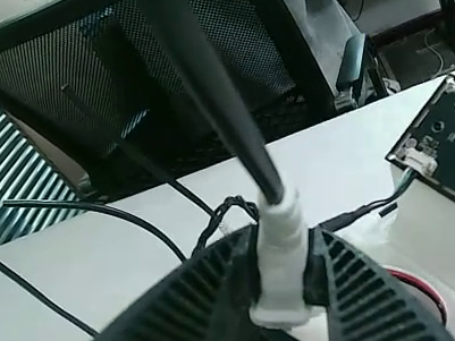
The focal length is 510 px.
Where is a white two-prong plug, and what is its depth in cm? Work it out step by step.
Location: (281, 235)
Edges: (257, 254), (308, 254)
Span in the image = 308 − 257 = 51 px
True span ≈ 1.2 cm
Depth = focal length × true span ÷ span in the image = 510 × 1.2 ÷ 51 = 12.0 cm
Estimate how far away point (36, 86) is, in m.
0.666
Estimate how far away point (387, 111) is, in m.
0.463
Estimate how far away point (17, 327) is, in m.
0.453
